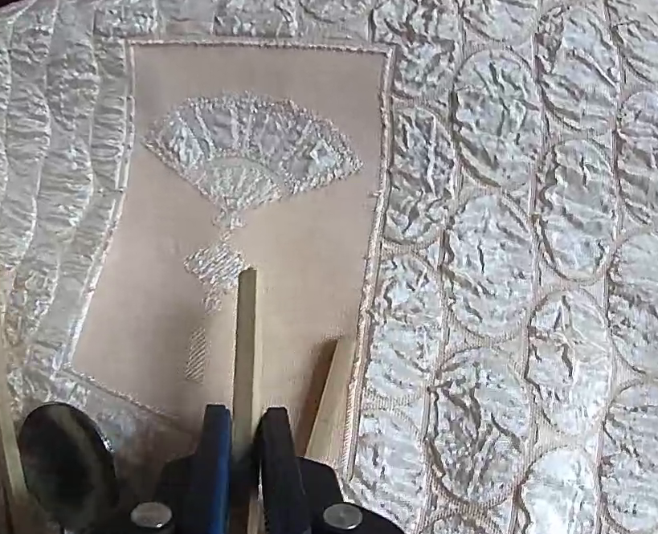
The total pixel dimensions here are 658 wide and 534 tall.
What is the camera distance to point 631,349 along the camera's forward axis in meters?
0.131

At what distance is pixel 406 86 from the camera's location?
0.495 feet

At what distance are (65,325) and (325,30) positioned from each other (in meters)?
0.138

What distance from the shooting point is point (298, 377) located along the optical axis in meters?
0.140

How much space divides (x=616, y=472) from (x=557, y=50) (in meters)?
0.129

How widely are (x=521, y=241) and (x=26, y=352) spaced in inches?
6.86

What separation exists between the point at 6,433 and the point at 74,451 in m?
0.035

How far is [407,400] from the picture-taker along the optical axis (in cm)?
13.5

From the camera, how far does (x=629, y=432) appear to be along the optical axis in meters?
0.122

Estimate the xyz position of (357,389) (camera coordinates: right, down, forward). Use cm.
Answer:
(0.9, 3.4, 13.6)

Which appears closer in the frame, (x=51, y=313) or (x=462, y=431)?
(x=462, y=431)

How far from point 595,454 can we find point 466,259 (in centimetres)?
7.1

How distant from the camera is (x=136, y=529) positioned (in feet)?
0.225

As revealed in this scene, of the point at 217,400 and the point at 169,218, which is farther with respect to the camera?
the point at 169,218

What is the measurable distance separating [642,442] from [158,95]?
0.203 meters

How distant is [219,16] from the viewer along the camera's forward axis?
161 millimetres

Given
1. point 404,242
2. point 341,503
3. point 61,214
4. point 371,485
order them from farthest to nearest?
point 61,214 → point 404,242 → point 371,485 → point 341,503

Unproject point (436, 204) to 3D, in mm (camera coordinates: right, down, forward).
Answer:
(34, -19, 150)

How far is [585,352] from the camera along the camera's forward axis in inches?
5.25

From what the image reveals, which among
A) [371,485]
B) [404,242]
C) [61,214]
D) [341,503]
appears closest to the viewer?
[341,503]

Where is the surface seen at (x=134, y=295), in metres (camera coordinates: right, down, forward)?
(-0.065, 0.010, 0.158)

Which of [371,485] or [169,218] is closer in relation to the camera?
[371,485]

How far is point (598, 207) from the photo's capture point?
14.1 cm
